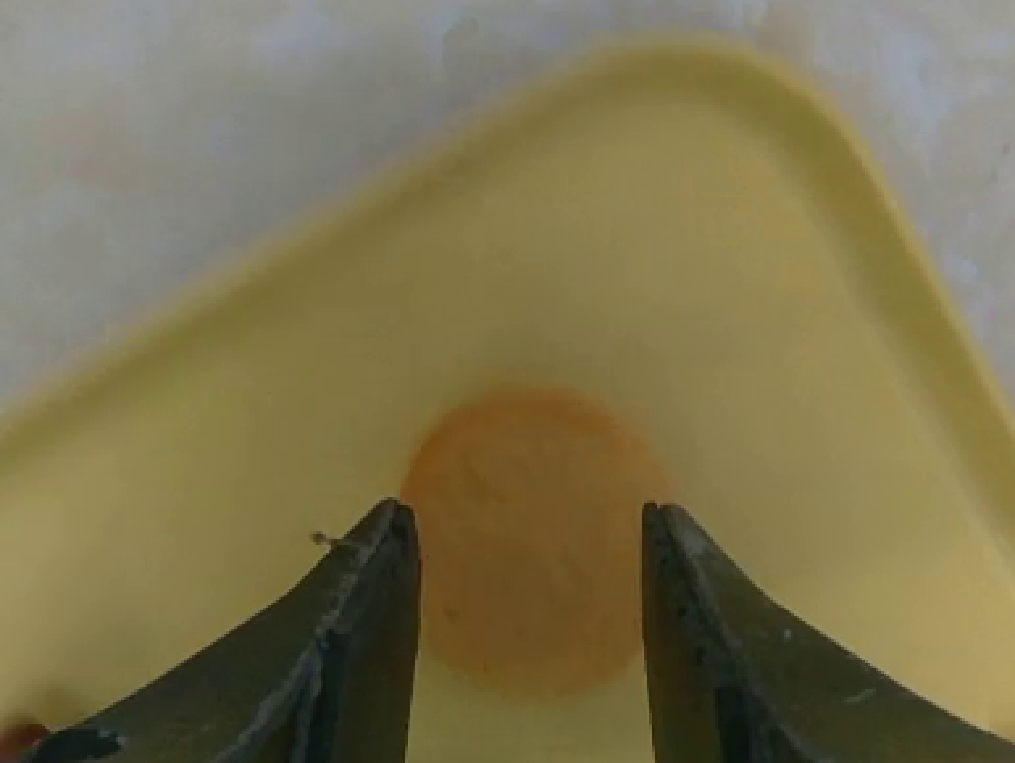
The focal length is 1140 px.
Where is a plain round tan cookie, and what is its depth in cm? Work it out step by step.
Position in the image: (532, 482)
Opposite edges: (535, 390), (535, 695)
Size in pixels = 695 - 390 = 305 px
Real size ~ 4.5 cm
Depth = focal length * real size / size in pixels = 1140 * 4.5 / 305 = 16.8 cm
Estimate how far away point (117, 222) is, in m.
0.16
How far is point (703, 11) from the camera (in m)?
0.18
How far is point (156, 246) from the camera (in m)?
0.16
